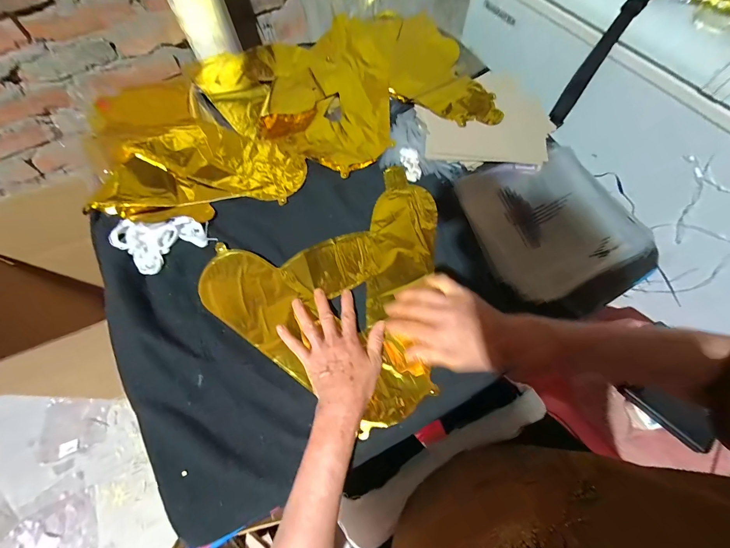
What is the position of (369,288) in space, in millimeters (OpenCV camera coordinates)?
(6, 23, 477)

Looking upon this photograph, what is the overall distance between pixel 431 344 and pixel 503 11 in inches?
29.25

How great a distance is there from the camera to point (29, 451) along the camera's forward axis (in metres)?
1.042

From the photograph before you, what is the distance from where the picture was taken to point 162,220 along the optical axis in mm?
512

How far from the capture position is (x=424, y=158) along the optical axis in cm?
54.9

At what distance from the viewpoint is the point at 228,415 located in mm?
413

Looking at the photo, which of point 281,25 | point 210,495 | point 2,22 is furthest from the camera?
point 281,25

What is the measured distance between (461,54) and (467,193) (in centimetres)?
34.5

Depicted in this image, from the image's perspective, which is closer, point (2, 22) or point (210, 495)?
point (210, 495)

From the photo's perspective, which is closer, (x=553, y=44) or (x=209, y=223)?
(x=209, y=223)

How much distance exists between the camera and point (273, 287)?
0.482m

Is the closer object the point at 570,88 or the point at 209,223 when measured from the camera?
the point at 209,223

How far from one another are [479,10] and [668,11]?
35.7 centimetres

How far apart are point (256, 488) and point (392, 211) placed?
43.7cm

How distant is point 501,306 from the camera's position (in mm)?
457

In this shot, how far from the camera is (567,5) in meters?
0.561

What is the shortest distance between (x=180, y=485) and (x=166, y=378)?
13.4cm

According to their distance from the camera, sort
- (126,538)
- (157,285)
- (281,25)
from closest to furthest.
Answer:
1. (157,285)
2. (281,25)
3. (126,538)

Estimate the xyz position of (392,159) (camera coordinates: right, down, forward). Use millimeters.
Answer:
(51, -210, 566)

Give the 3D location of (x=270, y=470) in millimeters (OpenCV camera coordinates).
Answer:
(-118, 245, 385)

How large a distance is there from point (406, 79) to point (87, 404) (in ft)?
4.674

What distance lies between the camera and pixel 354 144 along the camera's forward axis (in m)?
0.585

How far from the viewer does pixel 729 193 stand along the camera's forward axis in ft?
1.658
